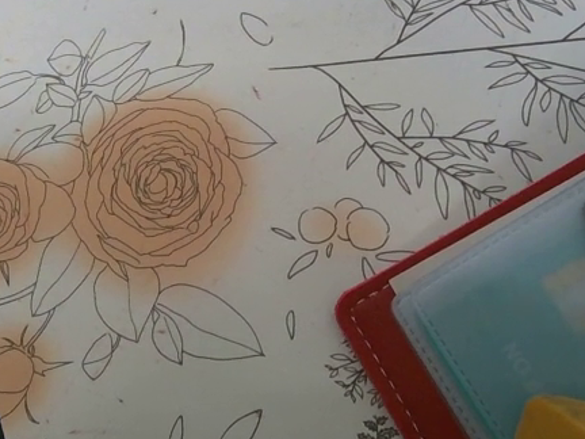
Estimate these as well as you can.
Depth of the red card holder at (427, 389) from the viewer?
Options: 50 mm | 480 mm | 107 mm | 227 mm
107 mm
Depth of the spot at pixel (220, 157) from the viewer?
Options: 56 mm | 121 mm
121 mm
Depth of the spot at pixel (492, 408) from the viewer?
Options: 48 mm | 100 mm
100 mm
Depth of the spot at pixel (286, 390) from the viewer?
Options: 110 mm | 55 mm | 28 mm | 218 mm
110 mm
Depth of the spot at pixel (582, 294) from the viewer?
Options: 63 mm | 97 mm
97 mm
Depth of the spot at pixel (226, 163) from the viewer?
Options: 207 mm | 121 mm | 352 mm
121 mm
